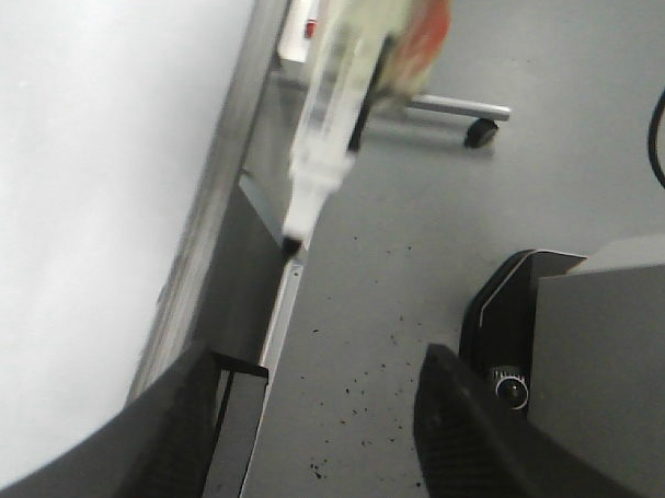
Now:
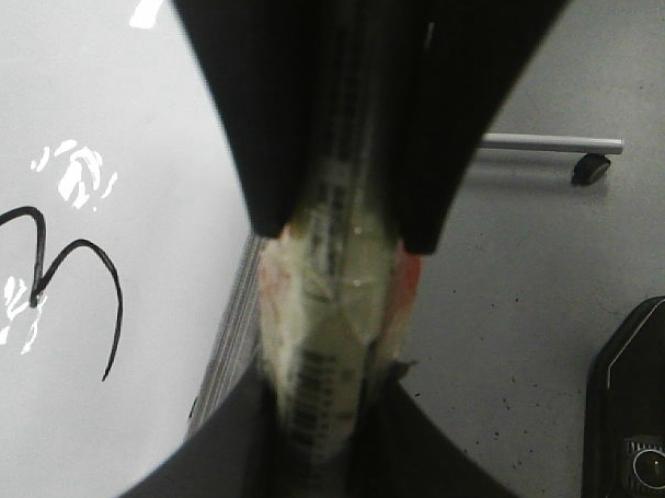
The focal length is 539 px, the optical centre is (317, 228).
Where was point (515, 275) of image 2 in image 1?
[409, 225]
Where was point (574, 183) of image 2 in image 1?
[466, 145]
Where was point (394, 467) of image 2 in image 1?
on the gripper
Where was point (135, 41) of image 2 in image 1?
out of view
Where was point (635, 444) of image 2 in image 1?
[499, 373]
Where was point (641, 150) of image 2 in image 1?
[524, 119]
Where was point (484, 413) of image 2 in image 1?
[374, 348]
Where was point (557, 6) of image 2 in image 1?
moved
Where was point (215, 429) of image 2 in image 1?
on the gripper
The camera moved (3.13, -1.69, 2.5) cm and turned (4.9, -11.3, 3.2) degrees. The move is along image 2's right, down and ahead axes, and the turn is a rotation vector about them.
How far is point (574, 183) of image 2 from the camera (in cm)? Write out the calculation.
Match in image 1: (466, 145)
Lens distortion: small
Corrected for the turn = (466, 145) rotated by (-4.9, 11.3, -3.2) degrees = (582, 175)
Disparity in x = 582 − 574 = 8 px, too small to triangulate
Depth by eye ≈ 107.3 cm
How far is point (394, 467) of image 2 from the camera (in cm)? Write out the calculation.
Match in image 1: it moves with the camera, so can't triangulate
Depth by eye ≈ 7.0 cm
